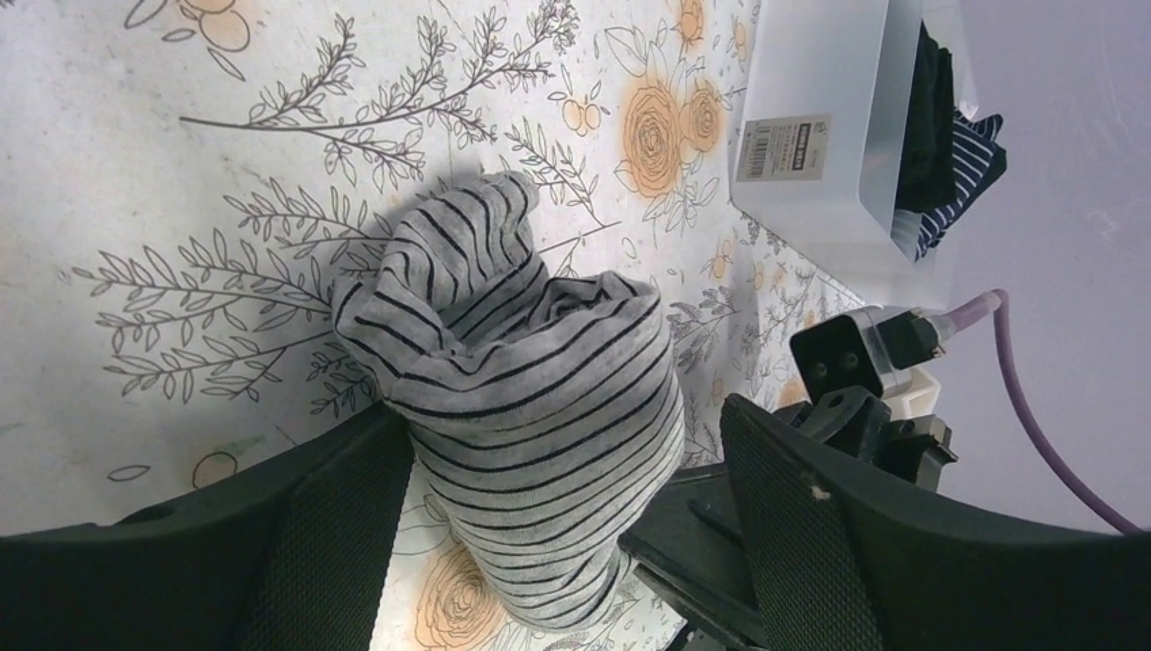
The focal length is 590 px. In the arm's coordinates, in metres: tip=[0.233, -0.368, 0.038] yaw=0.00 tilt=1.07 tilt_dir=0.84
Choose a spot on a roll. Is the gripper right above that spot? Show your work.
Roll: at (530, 392)
Spot straight below the gripper: (570, 405)
Offset right in the image ≈ -0.027 m
Offset up in the image ≈ 0.011 m
Image right, in the arm's axes = (cos(yaw), sin(yaw)) = (cos(0.00), sin(0.00)) = (1.000, 0.000)
Image up, in the arm's axes = (-sin(yaw), cos(yaw)) = (0.000, 1.000)
Move = offset right × image right + offset up × image up = -0.027 × (1.000, 0.000) + 0.011 × (0.000, 1.000) = (-0.027, 0.011) m
Goal = tip + move = (0.233, -0.368) + (-0.027, 0.011) = (0.206, -0.357) m
Distance to move = √((-0.027)² + 0.011²) = 0.029 m
Lined up (within 0.02 m)? 0.029 ≥ 0.02, so no
